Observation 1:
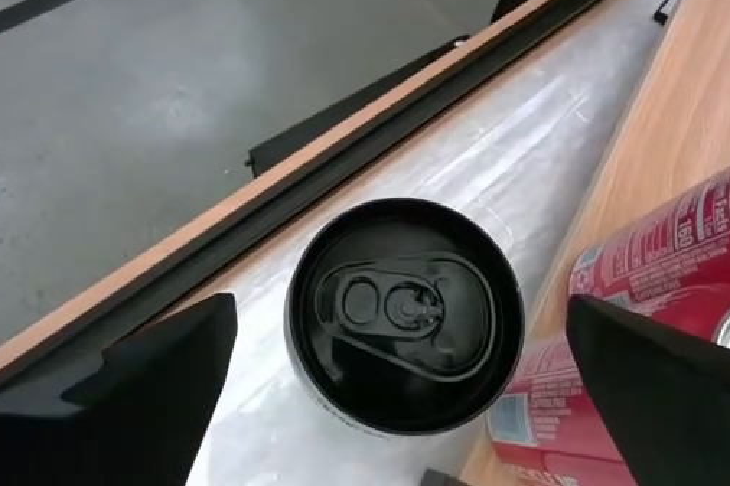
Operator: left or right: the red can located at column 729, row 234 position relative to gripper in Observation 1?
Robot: Right
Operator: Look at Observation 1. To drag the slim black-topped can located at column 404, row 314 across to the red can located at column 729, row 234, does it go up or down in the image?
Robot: Up
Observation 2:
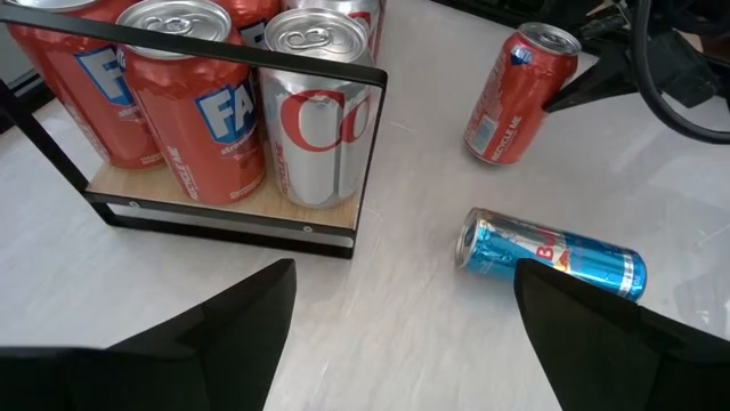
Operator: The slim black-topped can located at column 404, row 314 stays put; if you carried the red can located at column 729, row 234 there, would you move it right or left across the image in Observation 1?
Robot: Left
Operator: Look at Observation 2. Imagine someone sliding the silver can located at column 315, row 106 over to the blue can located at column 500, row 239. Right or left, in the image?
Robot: Right
